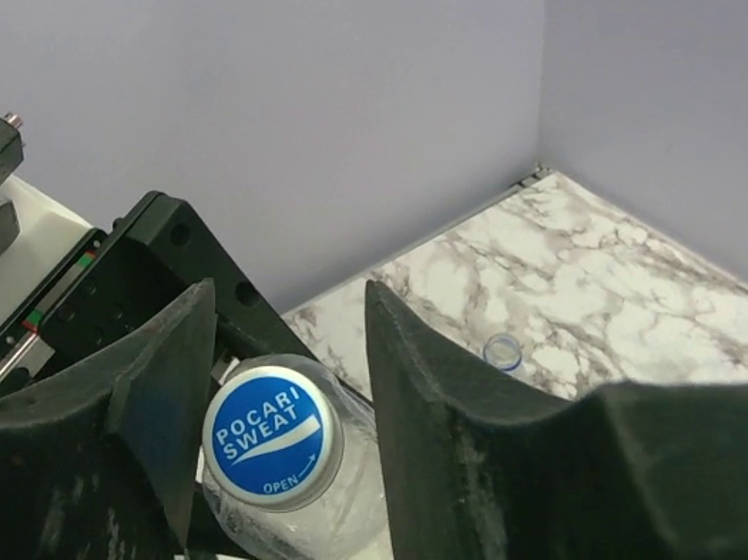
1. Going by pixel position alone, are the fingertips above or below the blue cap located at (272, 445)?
above
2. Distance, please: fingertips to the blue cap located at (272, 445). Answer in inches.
1.6
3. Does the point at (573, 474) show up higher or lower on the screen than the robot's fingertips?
lower
